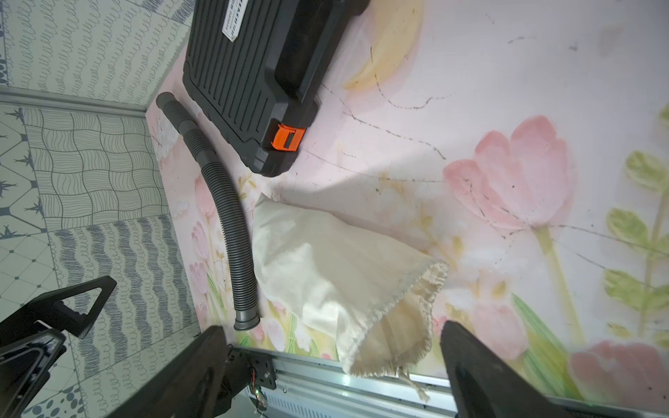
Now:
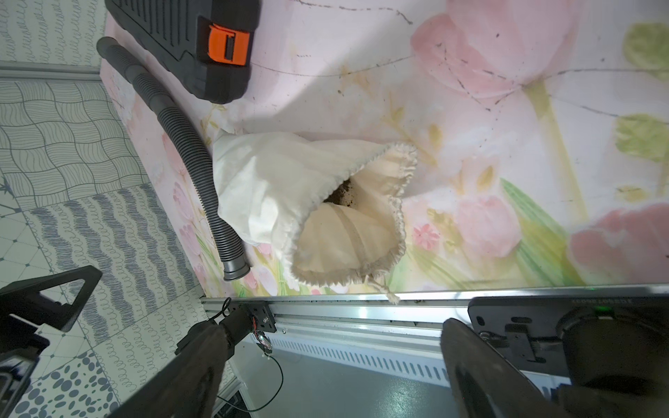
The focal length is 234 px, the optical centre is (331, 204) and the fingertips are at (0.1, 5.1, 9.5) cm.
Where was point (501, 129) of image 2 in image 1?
[513, 254]
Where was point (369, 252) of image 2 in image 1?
[399, 343]
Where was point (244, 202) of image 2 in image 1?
[294, 283]
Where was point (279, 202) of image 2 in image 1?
[347, 310]
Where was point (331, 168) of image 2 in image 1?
[387, 284]
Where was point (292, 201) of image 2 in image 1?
[359, 312]
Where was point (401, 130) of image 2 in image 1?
[428, 233]
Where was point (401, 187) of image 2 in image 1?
[433, 293]
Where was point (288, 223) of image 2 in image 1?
[355, 331]
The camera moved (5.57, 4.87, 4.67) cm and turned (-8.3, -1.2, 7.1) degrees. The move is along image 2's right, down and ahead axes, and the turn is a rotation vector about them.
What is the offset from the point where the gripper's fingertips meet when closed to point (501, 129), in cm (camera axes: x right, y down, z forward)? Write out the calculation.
In image 1: (513, 254)
Lens distortion: small, but non-square pixels can throw off triangulation
Depth ≈ 19.7 cm
Right of the camera ≈ 14.3 cm
Down from the camera ≈ -5.9 cm
Offset = (right, down, depth) - fingertips = (14.3, -5.9, 19.7) - (0.1, 5.1, 9.5) = (14.2, -11.0, 10.2) cm
If I closed now, would that point be between the fingertips? no
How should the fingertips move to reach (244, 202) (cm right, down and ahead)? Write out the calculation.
In image 1: (294, 283)
Lens distortion: small
Without the rotation = (294, 283) rotated by (8.3, 1.2, -7.1) degrees = (308, 250)
Parallax in x = 308 - 244 = 64 px
Pixels from centre = 308 - 331 = -23 px
Depth = (focal length * move right - pixels from centre * move ahead) / parallax = (234 * 5.57 - (-23) * 4.67) / 64 = (1303.38 - (-107.41)) / 64 = 1410.79 / 64 = 22.0 cm
Right of the camera = (x - centre x) * depth / focal length = (244 - 331) * 22.0 / 234 = -8.2 cm
Down from the camera = (y - centre y) * depth / focal length = (202 - 204) * 22.0 / 234 = -0.2 cm
Offset = (right, down, depth) - fingertips = (-8.2, -0.2, 22.0) - (0.1, 5.1, 9.5) = (-8.3, -5.3, 12.5) cm
If I closed now, would that point be between the fingertips? no
